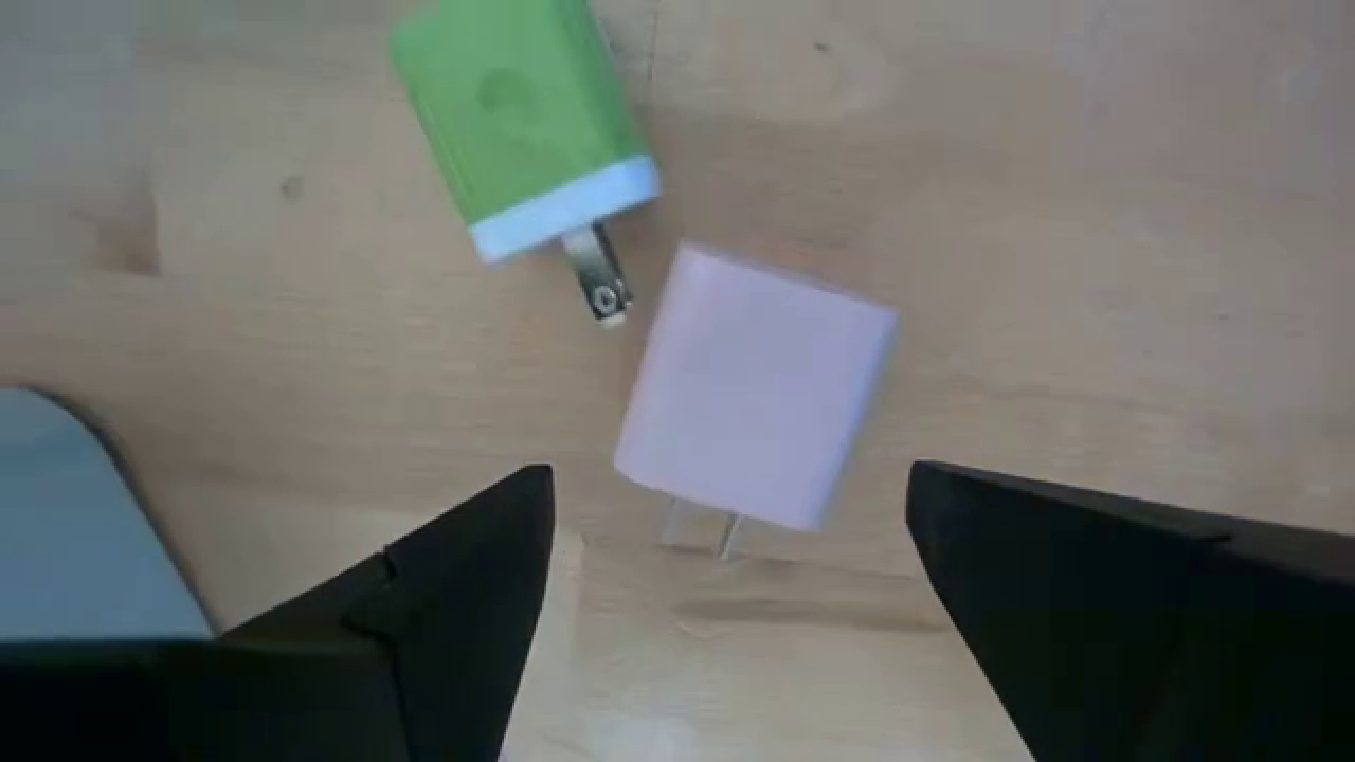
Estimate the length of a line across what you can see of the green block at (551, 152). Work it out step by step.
Physical size ≈ 3.1 cm
Opposite edges: (452, 195), (633, 118)
Size in the image = sqrt((633 - 452)^2 + (195 - 118)^2) = 197 px
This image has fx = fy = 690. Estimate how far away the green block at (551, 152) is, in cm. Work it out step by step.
Distance = focal length * physical size / size in the image = 690 * 3.1 / 197 = 10.9 cm
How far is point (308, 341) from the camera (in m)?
0.15
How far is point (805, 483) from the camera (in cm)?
12.3
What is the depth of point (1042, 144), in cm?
13.2
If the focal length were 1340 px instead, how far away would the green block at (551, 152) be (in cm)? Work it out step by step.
Distance = focal length * physical size / size in the image = 1340 * 3.1 / 197 = 21.1 cm
